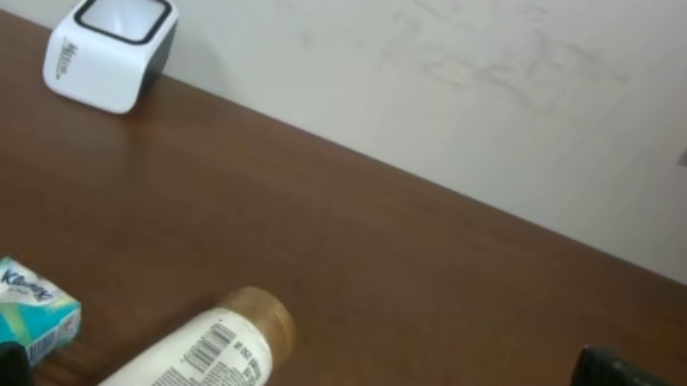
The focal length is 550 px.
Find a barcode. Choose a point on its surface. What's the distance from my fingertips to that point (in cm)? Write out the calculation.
Where the fingertips would meet: pixel (298, 374), depth ≈ 9.5 cm
Barcode: pixel (204, 352), depth ≈ 25.9 cm
Ahead = object depth − fingertip depth = 25.9 − 9.5 = 16.4 cm
Right of the fingertips ≈ -4.4 cm
Down from the fingertips ≈ 5.0 cm
Straight-line distance = √(ahead² + right² + down²) = √(16.4² + (-4.4)² + 5.0²) = 17.7 cm
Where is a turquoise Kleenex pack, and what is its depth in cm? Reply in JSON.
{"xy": [4, 306], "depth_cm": 26.0}
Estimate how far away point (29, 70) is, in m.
0.538
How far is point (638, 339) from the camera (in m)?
0.492
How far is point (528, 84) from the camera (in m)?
0.573
